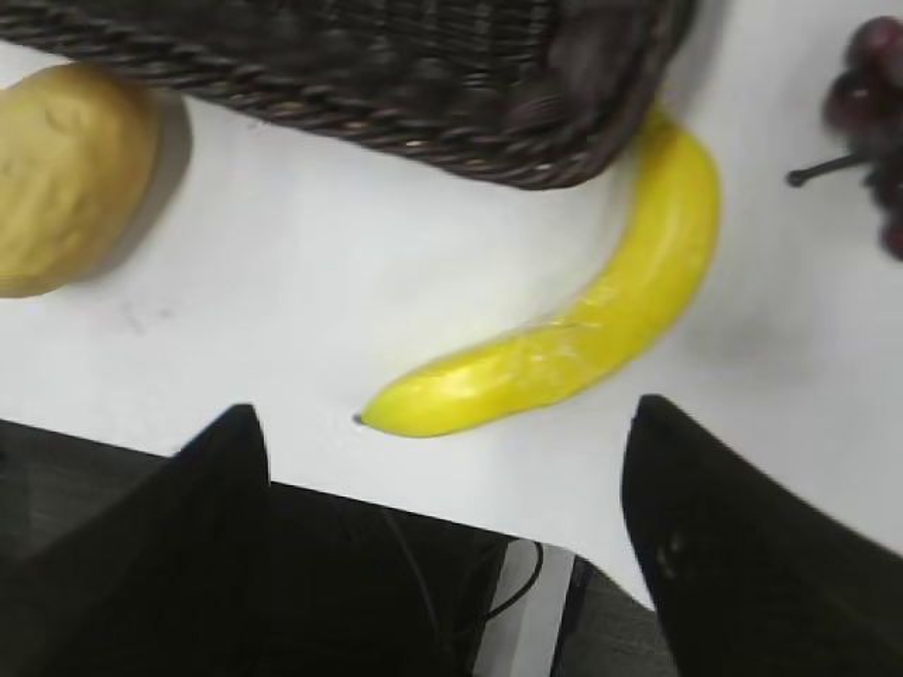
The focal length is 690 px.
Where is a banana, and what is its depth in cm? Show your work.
Position in the image: (541, 366)
Opposite edges: (455, 431), (714, 165)
Size in pixels = √((714 - 455)² + (431 - 165)²) = 371 px
Real size ≈ 14.5 cm
Depth = focal length · real size / size in pixels = 690 · 14.5 / 371 = 27.0 cm
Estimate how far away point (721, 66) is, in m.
0.252
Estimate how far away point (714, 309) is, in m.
0.278
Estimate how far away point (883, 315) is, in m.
0.267
